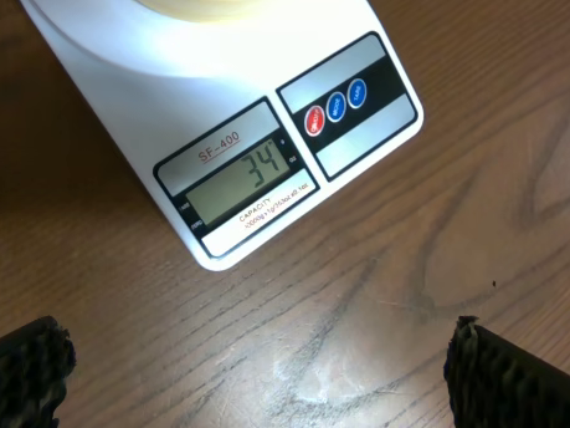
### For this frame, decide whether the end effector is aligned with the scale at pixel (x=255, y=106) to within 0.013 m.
No.

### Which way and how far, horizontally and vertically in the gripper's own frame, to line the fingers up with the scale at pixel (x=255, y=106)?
Left 0.003 m, then up 0.028 m.

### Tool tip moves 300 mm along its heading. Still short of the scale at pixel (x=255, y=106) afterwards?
No.

